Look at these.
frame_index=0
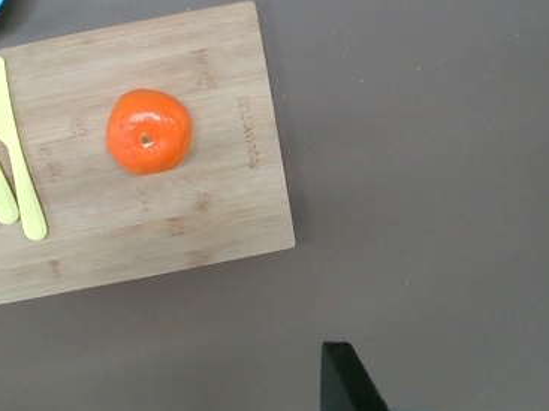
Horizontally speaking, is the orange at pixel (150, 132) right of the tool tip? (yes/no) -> no
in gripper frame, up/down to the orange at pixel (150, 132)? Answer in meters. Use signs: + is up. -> +0.038
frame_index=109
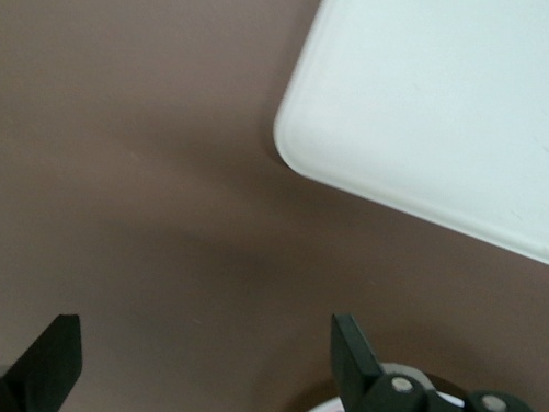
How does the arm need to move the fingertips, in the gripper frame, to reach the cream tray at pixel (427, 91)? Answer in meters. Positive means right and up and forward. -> (+0.153, +0.101, +0.157)
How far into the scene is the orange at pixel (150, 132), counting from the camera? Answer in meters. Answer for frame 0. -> 0.477
